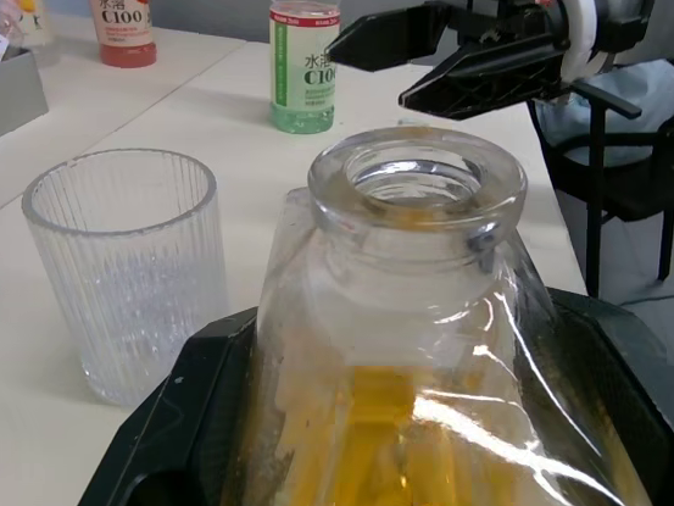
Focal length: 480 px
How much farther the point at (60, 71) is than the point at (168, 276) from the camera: 36 cm.
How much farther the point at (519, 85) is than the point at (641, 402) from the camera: 16 cm.
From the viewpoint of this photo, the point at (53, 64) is 55 cm away.
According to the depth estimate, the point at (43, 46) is 53 cm from the camera.
